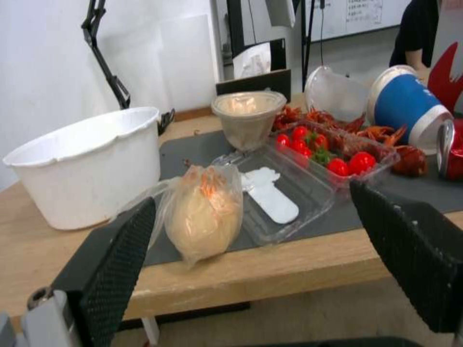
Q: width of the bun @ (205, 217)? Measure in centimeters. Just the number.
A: 8.4
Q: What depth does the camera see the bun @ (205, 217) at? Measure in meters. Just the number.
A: 0.232
